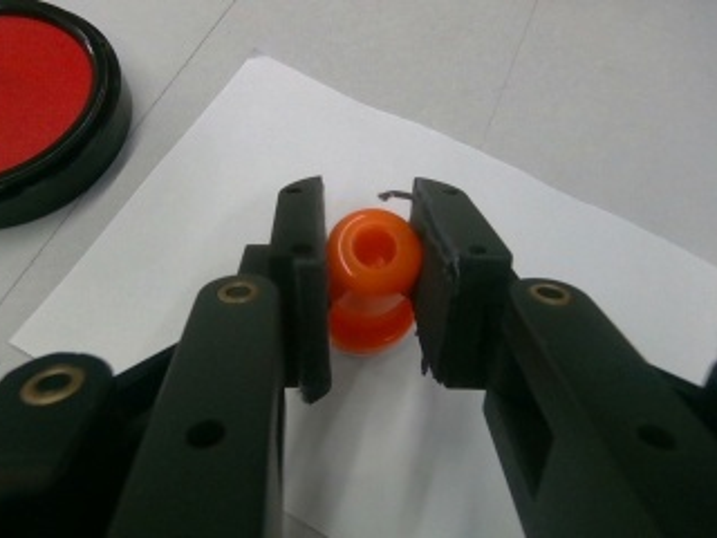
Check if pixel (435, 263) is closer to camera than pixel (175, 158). yes
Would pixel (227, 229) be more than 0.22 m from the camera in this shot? no
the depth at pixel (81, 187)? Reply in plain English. Maybe 0.123 m.
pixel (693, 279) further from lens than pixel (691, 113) no
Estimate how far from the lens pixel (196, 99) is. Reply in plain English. Approximately 0.140 m.
